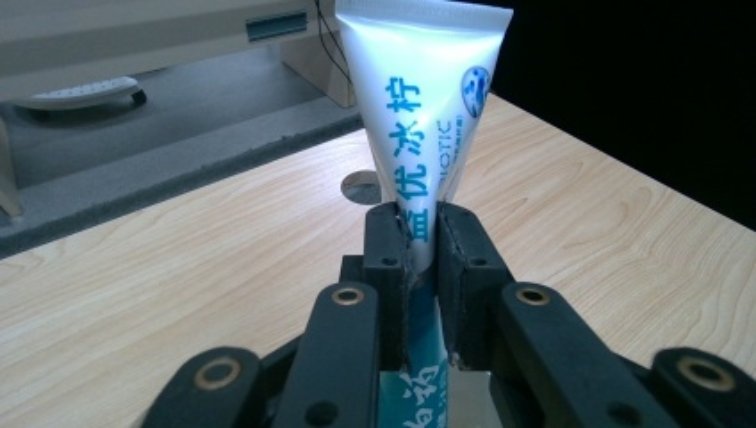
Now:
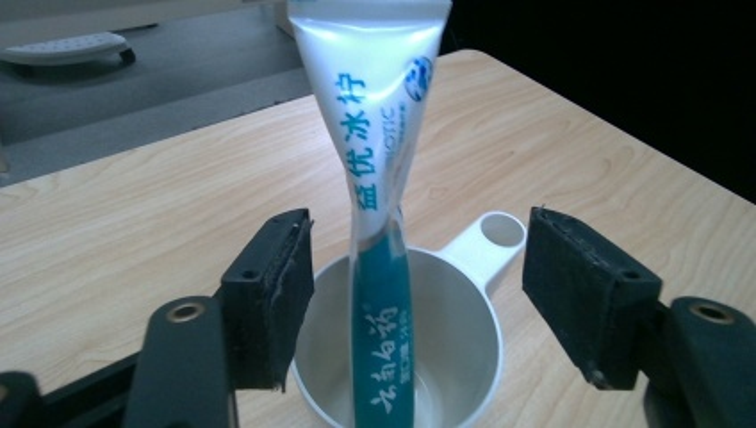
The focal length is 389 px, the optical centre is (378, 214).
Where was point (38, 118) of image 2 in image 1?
[52, 161]
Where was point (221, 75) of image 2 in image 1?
[230, 112]
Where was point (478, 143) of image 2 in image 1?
[490, 190]
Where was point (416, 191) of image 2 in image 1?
hidden
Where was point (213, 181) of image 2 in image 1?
[220, 242]
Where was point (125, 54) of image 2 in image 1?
[137, 95]
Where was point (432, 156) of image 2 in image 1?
hidden
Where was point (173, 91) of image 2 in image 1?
[183, 130]
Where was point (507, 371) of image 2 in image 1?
out of view
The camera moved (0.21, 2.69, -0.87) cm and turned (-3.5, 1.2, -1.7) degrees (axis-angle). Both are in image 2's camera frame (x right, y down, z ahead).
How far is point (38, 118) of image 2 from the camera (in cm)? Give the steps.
Same point in image 1: (52, 161)
Lens distortion: small
Without the rotation = (52, 161) rotated by (3.5, -1.2, 1.7) degrees = (36, 125)
Disparity in y = 125 - 118 = 7 px, too small to triangulate
Depth ~ 128.7 cm
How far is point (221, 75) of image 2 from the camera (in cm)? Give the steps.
Same point in image 1: (230, 112)
Lens distortion: small
Without the rotation = (230, 112) rotated by (3.5, -1.2, 1.7) degrees = (221, 81)
Disparity in y = 81 - 75 = 6 px, too small to triangulate
Depth ~ 155.1 cm
